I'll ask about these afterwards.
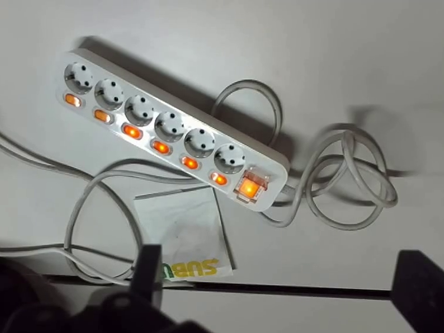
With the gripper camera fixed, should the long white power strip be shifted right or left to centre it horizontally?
Right

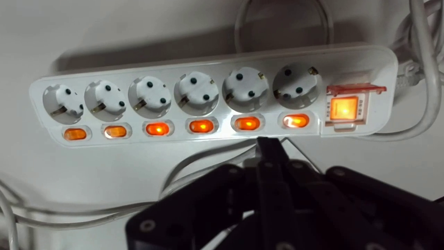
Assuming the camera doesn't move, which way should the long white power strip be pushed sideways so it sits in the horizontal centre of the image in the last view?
Left

